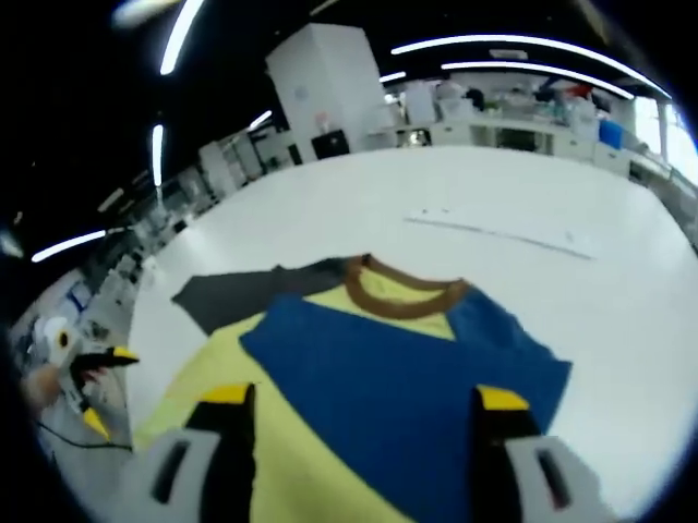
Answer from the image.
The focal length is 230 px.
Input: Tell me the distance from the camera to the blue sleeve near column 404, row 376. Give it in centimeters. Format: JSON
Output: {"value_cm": 16}
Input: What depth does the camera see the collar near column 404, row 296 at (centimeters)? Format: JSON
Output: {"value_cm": 22}
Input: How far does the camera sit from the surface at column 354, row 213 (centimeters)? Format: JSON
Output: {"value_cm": 43}
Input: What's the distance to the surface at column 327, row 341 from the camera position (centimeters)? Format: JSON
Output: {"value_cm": 21}
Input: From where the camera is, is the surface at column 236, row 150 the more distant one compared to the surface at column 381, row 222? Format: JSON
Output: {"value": true}
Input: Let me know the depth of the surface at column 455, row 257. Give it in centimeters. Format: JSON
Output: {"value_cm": 25}
